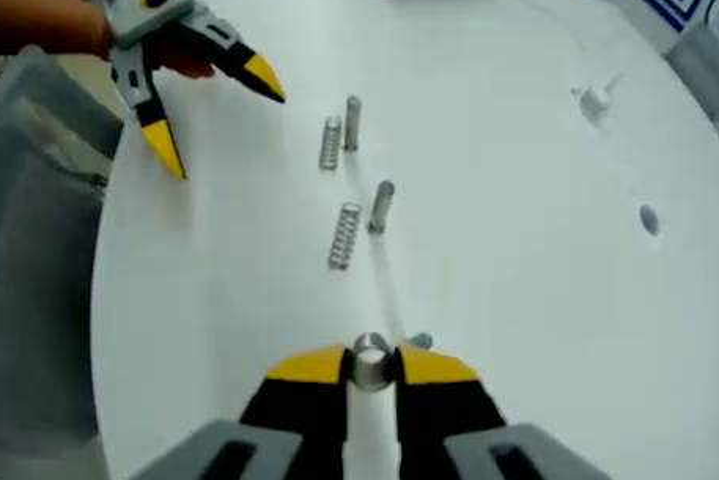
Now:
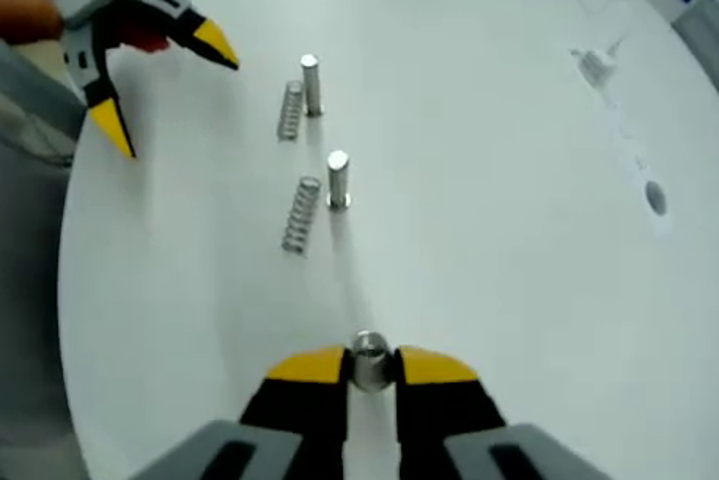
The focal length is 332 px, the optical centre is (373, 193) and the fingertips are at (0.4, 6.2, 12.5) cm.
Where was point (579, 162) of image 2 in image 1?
[581, 190]
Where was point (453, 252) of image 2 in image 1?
[474, 270]
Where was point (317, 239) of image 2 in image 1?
[359, 258]
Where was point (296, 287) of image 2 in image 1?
[340, 300]
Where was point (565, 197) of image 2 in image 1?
[569, 221]
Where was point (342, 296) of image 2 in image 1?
[379, 309]
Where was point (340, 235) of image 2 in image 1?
[379, 255]
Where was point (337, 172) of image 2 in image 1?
[382, 199]
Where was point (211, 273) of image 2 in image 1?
[259, 287]
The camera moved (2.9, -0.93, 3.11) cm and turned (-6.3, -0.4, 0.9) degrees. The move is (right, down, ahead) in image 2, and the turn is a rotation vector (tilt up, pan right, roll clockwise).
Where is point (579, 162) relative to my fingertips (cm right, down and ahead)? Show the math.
Same point in image 1: (581, 190)
Lens distortion: too large to triangulate
Depth by eye ≈ 27.3 cm
Right of the camera ≈ 19.7 cm
Down from the camera ≈ -2.9 cm
Offset = (right, down, depth) - fingertips = (19.7, -2.9, 27.3) - (0.4, 6.2, 12.5) = (19.3, -9.1, 14.8) cm
Would closing now pinch that exact spot? no
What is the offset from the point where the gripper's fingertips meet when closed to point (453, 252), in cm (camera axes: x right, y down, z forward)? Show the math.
Same point in image 1: (474, 270)
Lens distortion: too large to triangulate
Depth by eye ≈ 22.6 cm
Right of the camera ≈ 5.6 cm
Down from the camera ≈ 4.2 cm
Offset = (right, down, depth) - fingertips = (5.6, 4.2, 22.6) - (0.4, 6.2, 12.5) = (5.2, -2.0, 10.1) cm
Would closing now pinch that exact spot? no
